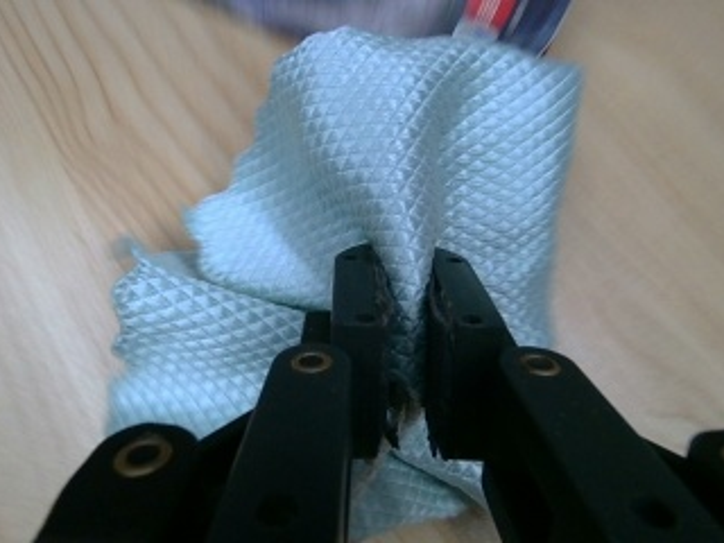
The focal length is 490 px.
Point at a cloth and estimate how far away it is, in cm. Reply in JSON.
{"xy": [421, 148], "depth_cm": 9.0}
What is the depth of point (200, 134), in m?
0.143
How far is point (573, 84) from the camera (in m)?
0.101
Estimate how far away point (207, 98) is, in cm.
14.6
